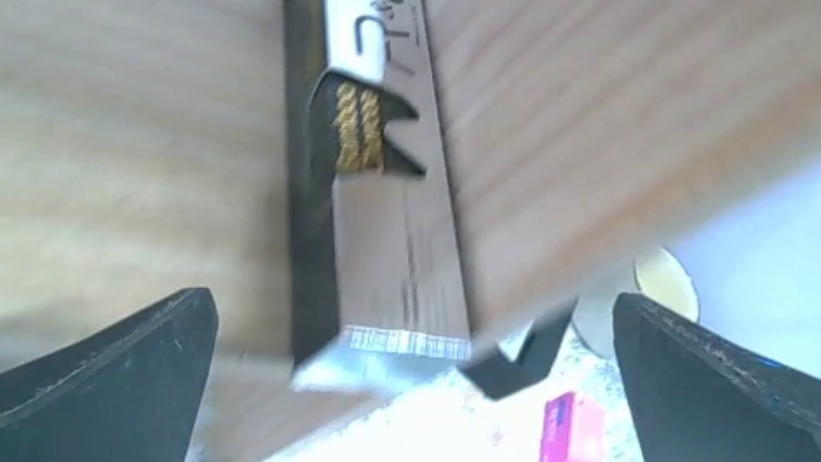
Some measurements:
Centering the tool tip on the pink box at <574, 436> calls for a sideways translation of 4.8 in to the right.
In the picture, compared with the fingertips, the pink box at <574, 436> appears lower.
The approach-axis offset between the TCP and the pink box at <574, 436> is 5.2 in.
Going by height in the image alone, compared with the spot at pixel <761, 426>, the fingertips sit higher.
